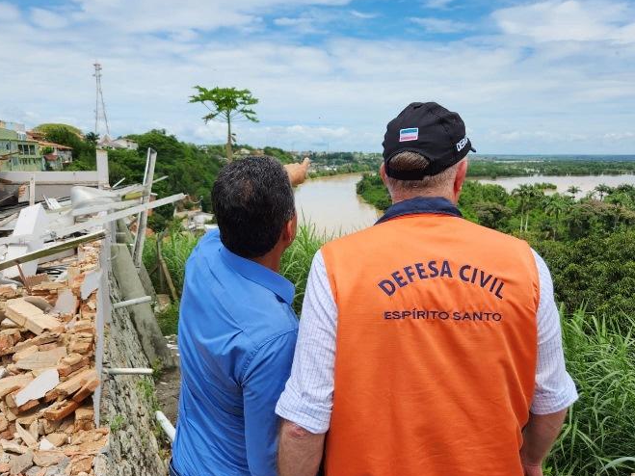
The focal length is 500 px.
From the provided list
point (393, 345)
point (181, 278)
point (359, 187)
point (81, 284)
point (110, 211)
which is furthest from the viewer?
point (359, 187)

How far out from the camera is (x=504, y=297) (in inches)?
44.1

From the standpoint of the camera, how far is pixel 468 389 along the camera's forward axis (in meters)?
1.15

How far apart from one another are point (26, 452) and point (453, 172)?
2031 mm

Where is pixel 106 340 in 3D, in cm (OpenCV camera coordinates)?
(-134, 65, 319)

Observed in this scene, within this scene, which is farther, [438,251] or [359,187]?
[359,187]

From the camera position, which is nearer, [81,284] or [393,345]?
[393,345]

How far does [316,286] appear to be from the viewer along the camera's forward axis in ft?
3.80

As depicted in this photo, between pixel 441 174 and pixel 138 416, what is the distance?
2.93 meters

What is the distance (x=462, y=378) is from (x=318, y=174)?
253 feet

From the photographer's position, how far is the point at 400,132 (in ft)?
4.15

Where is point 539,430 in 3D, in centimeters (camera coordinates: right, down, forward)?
(61, 53, 137)

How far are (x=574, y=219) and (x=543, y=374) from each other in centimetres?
4035

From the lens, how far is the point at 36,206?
498 cm

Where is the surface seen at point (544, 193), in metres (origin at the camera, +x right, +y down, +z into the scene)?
(24.60, -4.85, 53.46)

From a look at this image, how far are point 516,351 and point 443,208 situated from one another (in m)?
0.38

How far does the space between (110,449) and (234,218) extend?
4.92 ft

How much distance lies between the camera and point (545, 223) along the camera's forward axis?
43.0 m

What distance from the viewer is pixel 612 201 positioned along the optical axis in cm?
4120

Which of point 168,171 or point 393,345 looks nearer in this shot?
point 393,345

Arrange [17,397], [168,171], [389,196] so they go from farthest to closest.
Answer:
[168,171]
[17,397]
[389,196]

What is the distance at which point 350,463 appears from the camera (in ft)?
3.85

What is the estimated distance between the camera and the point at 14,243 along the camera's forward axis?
4.20 meters
